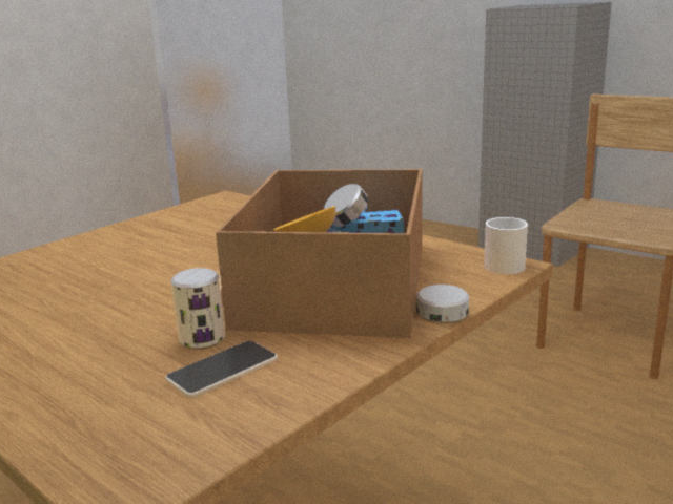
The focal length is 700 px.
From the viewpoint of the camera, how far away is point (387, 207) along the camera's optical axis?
1.429 m

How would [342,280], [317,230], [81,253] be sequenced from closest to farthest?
[342,280], [317,230], [81,253]

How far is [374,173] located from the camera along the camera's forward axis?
1409mm

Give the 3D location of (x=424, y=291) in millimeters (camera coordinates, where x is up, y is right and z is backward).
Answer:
(-66, 146, -1166)

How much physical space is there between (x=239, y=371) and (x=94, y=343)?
0.907 ft

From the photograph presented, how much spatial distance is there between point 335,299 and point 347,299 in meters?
0.018

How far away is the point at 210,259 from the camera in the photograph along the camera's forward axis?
4.739 feet

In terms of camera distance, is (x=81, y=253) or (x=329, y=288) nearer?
(x=329, y=288)

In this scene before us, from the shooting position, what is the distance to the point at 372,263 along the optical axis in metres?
1.052

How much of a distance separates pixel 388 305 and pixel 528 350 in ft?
5.313

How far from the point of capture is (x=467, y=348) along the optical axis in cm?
257.6

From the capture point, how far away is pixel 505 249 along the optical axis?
51.01 inches

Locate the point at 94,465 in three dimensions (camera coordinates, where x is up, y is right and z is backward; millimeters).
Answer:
(-254, -287, -810)

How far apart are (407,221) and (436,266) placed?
0.410ft

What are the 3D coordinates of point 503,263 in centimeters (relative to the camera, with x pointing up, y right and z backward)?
(-2.0, 30.8, -130.6)

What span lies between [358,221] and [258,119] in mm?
1545

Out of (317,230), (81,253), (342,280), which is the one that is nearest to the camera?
(342,280)

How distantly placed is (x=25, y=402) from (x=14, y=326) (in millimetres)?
277

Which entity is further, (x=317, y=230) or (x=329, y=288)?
(x=317, y=230)

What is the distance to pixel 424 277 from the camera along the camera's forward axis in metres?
1.312

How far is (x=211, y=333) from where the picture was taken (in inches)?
42.13

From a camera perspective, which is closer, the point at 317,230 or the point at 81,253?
the point at 317,230

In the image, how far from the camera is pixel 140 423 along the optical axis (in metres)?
0.889
